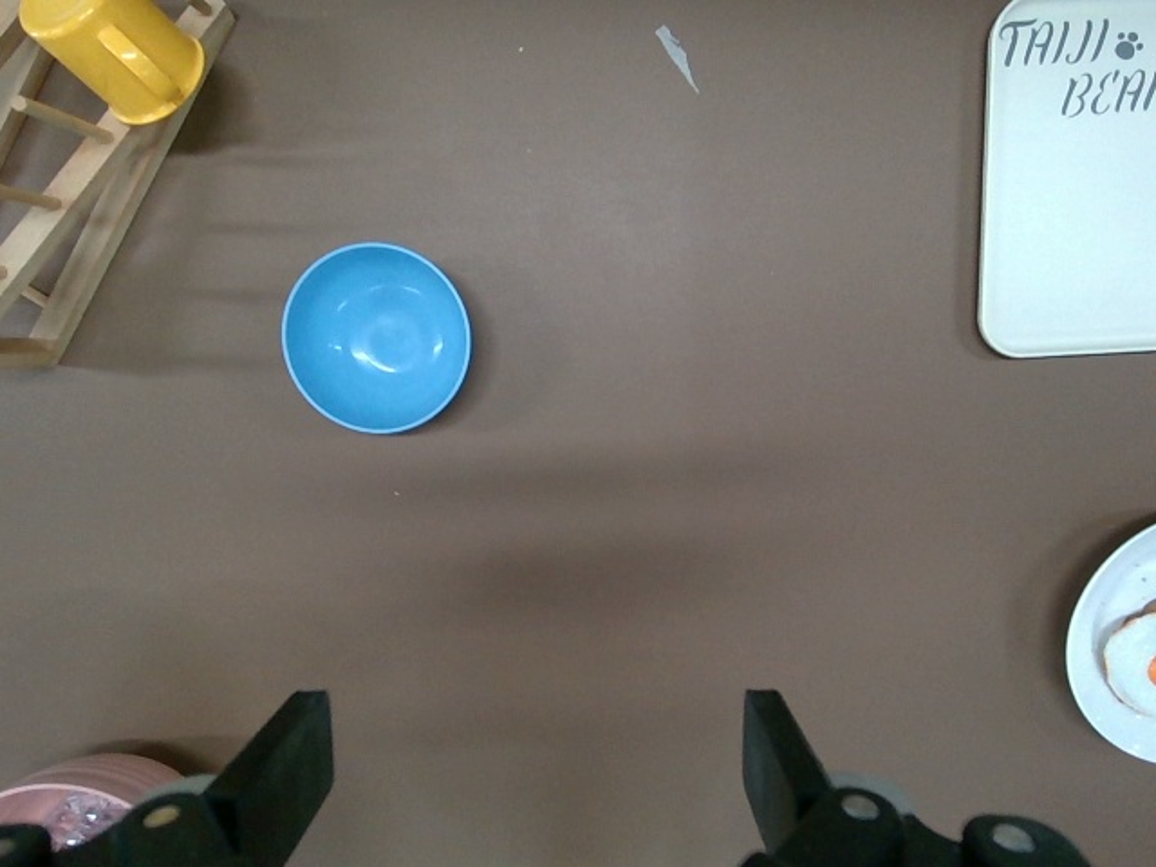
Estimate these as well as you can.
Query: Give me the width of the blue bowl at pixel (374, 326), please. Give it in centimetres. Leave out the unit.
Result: 13.2
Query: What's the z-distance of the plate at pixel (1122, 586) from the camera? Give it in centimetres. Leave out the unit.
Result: 56.5
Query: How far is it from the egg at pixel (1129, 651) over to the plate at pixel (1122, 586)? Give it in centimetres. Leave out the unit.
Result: 5.3
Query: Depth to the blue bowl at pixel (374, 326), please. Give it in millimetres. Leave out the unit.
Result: 528
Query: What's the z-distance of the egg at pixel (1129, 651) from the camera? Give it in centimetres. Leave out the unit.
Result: 56.4
